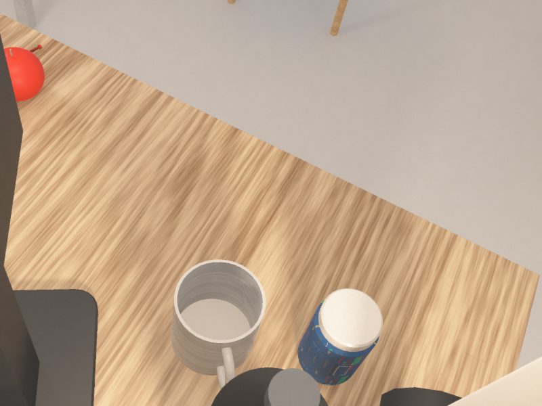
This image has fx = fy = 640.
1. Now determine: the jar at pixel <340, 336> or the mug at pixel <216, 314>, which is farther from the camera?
Probably the mug.
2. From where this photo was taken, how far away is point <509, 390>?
It's 38.2 cm away.
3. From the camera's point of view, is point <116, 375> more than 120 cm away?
no
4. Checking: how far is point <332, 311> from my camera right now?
Roughly 62.0 cm from the viewpoint.
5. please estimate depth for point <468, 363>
Somewhere near 73.3 cm.
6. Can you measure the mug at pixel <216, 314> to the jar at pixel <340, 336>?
That's roughly 16.5 cm.
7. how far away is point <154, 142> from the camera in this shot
84.0 cm, roughly.
